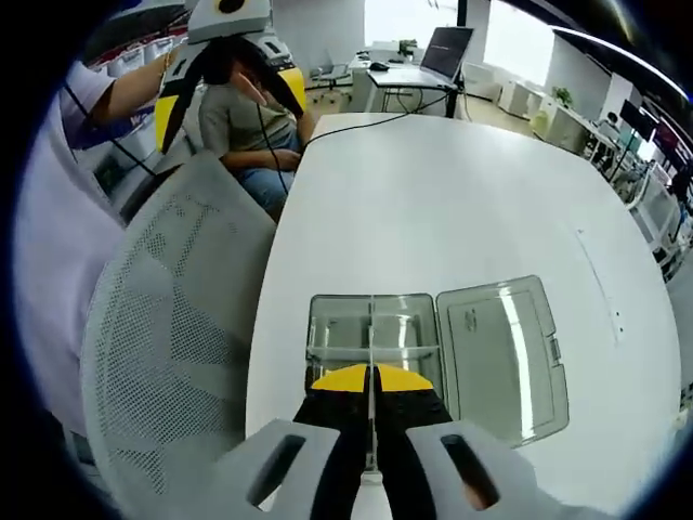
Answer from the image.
- What is the distance between the camera and pixel x=450, y=148? A rough figure will do. Reply in plain English.
- Approximately 47 cm.
- i need the depth for pixel x=200, y=335
A rough figure will do. Reply in plain English.
- 21 cm, roughly.
- Which of pixel x=194, y=297 and pixel x=274, y=83 is at the front, depth-wise? Reply in plain English.
- Pixel x=274, y=83 is nearer the lens.
- I'd like the distance from the camera to pixel x=509, y=230. A rough figure will do. Reply in plain English.
- Estimated at 32 cm.
- Let me know the depth of pixel x=317, y=192. A rough figure will do. Reply in plain English.
- Somewhere near 37 cm.
- Please tell me the depth of pixel x=526, y=108 as seen from the camera. A rough figure will do. Reply in plain English.
- 269 cm, roughly.
- Can you measure pixel x=526, y=108 to pixel x=200, y=335? A rough figure will do. Reply in plain English.
- ~507 cm
